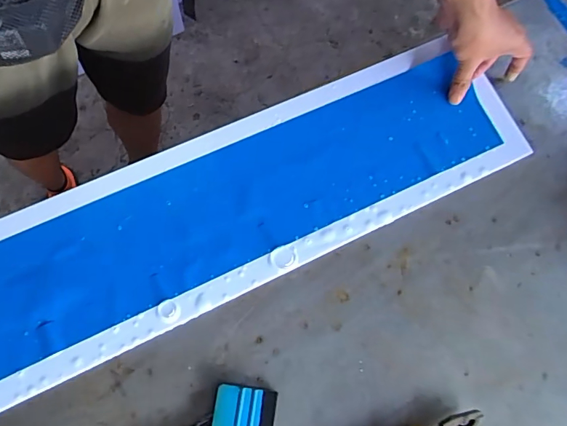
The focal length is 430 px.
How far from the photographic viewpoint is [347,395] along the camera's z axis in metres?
0.512

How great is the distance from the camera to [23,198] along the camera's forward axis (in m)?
1.155

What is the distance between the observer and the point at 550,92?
2.239 feet

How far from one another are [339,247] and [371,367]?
146mm

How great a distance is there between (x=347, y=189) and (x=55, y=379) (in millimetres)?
415

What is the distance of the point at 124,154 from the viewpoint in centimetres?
124.6

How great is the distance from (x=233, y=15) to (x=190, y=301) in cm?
120.5

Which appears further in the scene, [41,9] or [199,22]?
[199,22]

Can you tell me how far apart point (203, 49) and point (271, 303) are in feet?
3.607

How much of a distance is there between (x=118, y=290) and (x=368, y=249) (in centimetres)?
31.3

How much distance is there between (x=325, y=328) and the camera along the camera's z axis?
52.6 centimetres

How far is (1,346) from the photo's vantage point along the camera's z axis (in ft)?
1.403

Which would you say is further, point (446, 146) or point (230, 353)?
point (446, 146)

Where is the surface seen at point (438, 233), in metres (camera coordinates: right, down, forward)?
(0.196, 0.028, 0.599)

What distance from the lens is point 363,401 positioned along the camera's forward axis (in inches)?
20.31

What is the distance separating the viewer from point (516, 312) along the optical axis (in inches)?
23.57

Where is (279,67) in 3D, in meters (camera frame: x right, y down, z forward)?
(-0.024, -0.472, 1.433)

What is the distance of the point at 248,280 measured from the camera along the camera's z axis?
0.510m

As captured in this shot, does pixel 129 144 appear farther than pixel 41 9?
Yes

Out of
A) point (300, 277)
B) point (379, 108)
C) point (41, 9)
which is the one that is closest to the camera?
point (41, 9)

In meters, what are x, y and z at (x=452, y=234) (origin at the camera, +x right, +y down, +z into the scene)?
(0.215, 0.030, 0.607)

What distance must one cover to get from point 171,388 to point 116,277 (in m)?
0.141

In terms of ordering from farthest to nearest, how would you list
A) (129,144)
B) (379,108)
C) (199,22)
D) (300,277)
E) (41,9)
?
(199,22) → (129,144) → (379,108) → (300,277) → (41,9)
